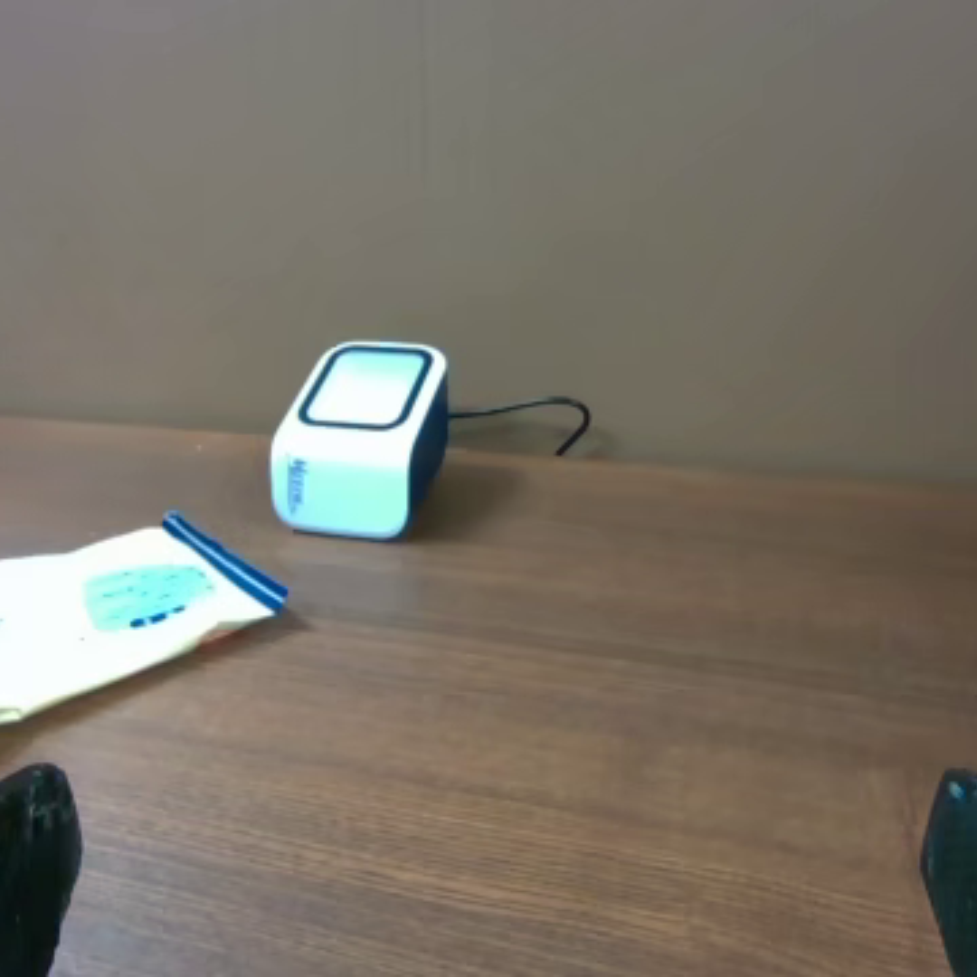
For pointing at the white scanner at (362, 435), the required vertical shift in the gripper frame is down.
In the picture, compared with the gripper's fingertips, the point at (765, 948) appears lower.
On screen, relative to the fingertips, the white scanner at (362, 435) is higher.
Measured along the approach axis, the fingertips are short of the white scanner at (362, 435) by 41.3 centimeters.
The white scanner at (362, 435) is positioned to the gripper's left.
